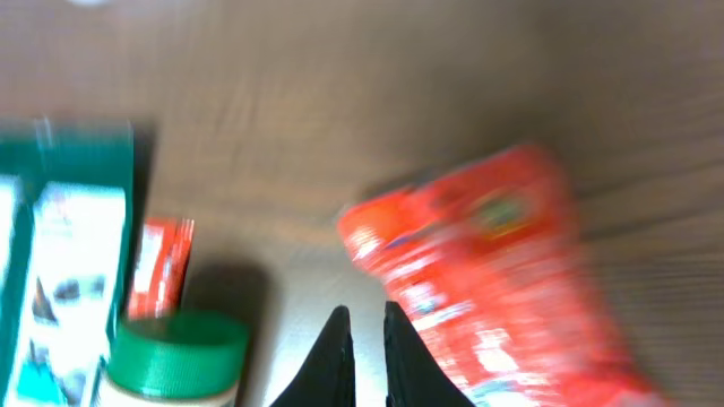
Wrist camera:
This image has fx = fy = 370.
Input: Say whether the arm needs to shift left or right to align with the package at pixel (160, 275).
Output: left
Input: In the left-right direction, how far is the green-lidded jar at pixel (177, 352) from the fingers?
Output: left 8.2 centimetres
Input: Estimate the vertical offset, in the gripper's own frame, from the end-effector axis to the green-lidded jar at pixel (177, 352).
Output: down 5.8 centimetres
Input: Along the gripper's pointing direction, how far is the fingertip plane from the green-lidded jar at pixel (177, 352)?
Output: 4.9 centimetres
